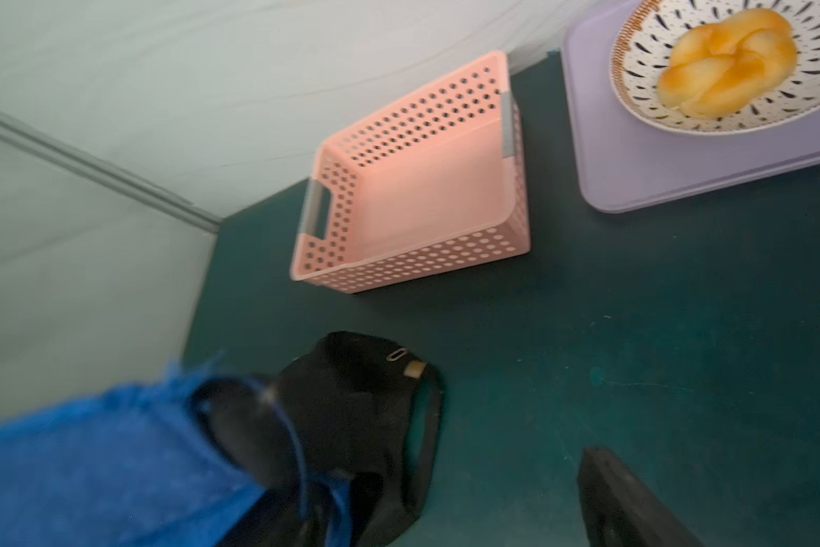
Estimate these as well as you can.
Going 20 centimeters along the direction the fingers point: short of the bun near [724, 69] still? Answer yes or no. yes
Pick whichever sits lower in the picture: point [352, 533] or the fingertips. In the picture, point [352, 533] appears lower than the fingertips.
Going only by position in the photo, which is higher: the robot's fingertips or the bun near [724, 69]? The bun near [724, 69] is higher in the photo.
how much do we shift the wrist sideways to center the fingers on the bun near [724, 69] Close to 235 millimeters right.
